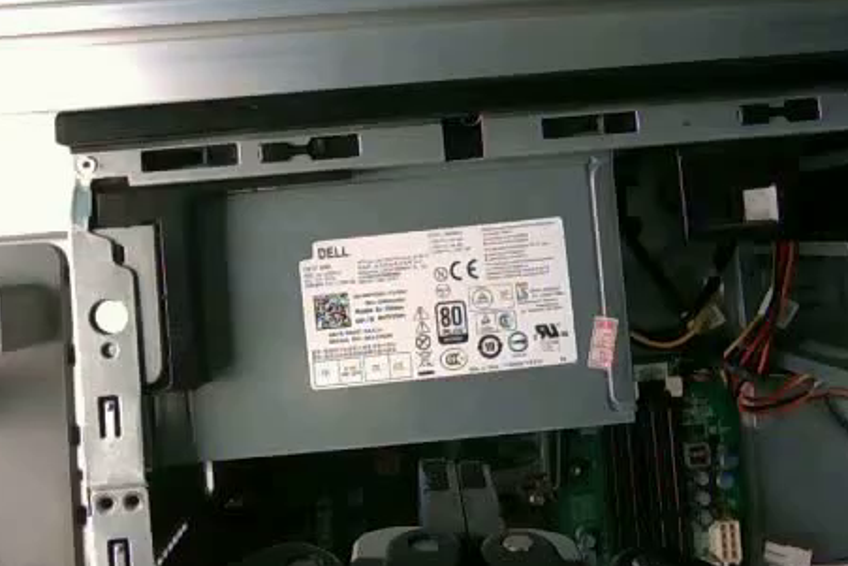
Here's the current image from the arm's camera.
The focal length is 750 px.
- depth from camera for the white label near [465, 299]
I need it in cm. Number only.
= 21.6
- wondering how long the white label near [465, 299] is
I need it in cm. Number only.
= 7.7
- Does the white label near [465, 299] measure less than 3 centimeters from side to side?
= No
